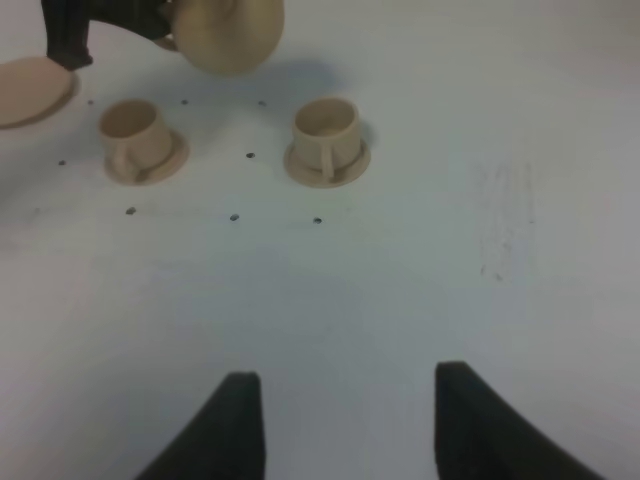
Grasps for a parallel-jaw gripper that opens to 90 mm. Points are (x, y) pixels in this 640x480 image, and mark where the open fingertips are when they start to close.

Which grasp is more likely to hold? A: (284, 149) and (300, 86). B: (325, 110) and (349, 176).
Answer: B

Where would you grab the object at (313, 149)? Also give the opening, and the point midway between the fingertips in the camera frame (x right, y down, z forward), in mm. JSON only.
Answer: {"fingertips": [[282, 149], [373, 138]], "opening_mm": 77, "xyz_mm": [8, -85, 507]}

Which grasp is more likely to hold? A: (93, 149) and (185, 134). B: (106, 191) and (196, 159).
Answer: A

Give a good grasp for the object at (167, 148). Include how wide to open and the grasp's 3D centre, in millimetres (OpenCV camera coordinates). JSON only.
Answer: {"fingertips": [[96, 161], [181, 131]], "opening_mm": 77, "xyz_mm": [-157, -87, 535]}

